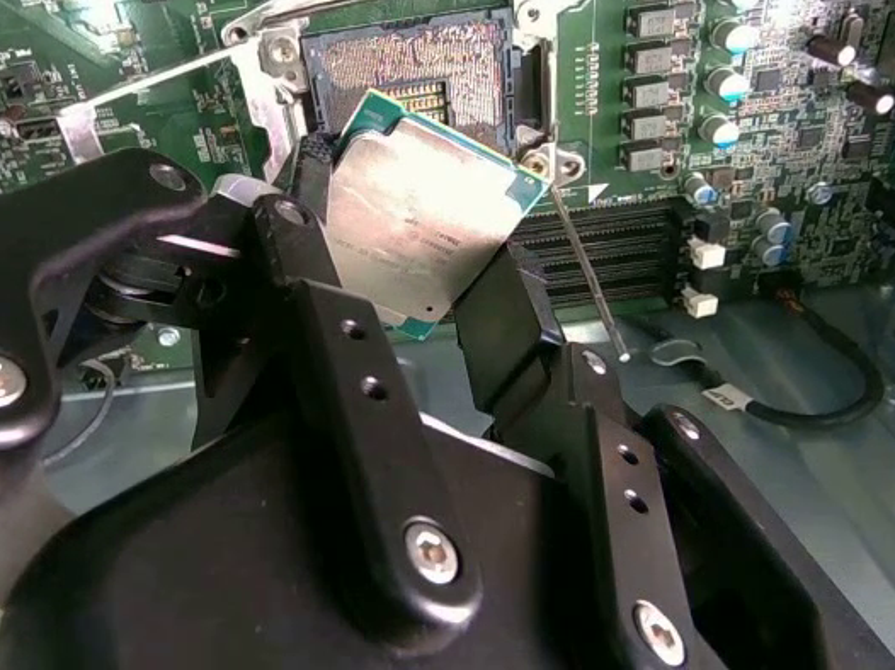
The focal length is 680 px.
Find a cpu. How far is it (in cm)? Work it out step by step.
Location: (417, 215)
Edge pixels: (334, 172), (490, 259)
Size in the image = √((490 - 334)² + (259 - 172)²) = 179 px
Actual size ≈ 4.1 cm
Depth = focal length · actual size / size in the image = 680 · 4.1 / 179 = 15.6 cm
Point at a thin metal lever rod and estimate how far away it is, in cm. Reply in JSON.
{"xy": [587, 271], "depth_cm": 22.4}
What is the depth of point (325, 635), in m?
0.06
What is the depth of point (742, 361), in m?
0.22
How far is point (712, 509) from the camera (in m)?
0.10
